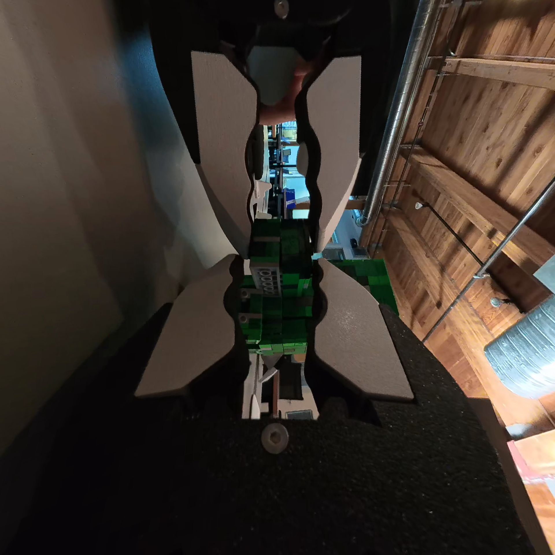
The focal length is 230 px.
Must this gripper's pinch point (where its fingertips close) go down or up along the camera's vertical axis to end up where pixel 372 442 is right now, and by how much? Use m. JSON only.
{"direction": "down", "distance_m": 0.044}

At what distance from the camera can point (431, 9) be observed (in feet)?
10.188

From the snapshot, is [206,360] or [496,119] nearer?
[206,360]

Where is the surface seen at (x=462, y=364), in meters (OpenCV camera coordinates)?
(2.767, 1.294, 3.480)

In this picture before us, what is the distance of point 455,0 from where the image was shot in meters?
3.211

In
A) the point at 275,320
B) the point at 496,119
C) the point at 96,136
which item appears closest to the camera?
the point at 96,136

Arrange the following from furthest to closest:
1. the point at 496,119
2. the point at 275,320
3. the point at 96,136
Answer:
the point at 496,119
the point at 275,320
the point at 96,136

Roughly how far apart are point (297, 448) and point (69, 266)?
0.263ft

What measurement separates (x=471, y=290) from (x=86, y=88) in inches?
169.87

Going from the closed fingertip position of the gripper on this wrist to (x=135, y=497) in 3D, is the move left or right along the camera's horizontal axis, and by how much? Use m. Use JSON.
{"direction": "left", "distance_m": 0.026}

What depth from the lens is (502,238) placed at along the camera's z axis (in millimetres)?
2431

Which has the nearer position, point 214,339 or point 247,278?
point 214,339

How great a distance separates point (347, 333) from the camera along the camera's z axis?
0.260 ft

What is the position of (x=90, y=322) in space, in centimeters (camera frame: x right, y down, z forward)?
(-6.2, 1.5, 7.7)

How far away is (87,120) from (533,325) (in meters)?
2.527

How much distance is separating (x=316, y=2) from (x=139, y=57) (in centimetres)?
7.9

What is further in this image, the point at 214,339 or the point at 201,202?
the point at 201,202

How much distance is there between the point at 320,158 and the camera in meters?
0.115

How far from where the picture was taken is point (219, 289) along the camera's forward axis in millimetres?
98

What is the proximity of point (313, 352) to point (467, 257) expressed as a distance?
4315mm

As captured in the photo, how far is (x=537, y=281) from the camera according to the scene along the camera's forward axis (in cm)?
225.5

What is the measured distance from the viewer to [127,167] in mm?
96

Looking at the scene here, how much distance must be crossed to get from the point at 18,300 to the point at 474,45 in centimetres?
529.8

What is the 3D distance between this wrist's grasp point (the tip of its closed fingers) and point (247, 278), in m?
0.045

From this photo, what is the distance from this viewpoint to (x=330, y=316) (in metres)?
0.087

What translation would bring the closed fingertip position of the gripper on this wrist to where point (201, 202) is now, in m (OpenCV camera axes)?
(-0.060, -0.049, 0.041)

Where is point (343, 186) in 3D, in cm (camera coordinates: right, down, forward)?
(3.5, -4.8, 12.2)
